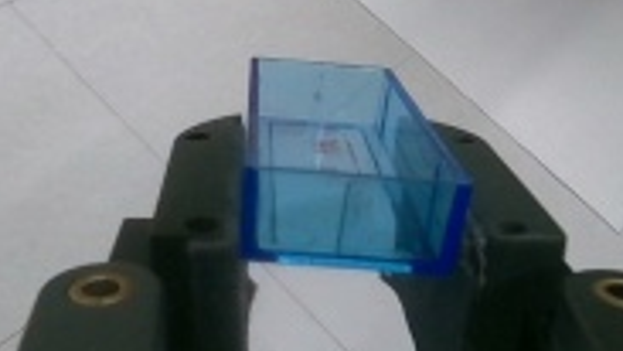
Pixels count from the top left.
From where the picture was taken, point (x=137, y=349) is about 6.8 cm away.
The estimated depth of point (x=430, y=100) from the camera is 25.6 cm.
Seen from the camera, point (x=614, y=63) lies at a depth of 29.2 cm.
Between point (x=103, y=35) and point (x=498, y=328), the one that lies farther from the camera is point (x=103, y=35).
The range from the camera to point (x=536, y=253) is 8.7 cm.
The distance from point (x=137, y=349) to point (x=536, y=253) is 4.7 cm.
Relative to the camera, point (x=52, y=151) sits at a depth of 20.7 cm.
